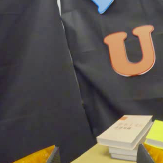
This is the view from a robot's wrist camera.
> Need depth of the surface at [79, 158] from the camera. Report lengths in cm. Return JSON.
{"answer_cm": 65.8}
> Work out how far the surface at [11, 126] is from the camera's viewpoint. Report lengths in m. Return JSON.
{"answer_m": 0.813}
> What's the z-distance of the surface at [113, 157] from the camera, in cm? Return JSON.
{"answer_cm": 59.3}
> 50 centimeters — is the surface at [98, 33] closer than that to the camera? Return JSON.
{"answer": false}
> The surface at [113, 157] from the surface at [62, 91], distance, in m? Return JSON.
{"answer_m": 0.608}
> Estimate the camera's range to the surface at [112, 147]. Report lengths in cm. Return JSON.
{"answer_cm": 57.4}
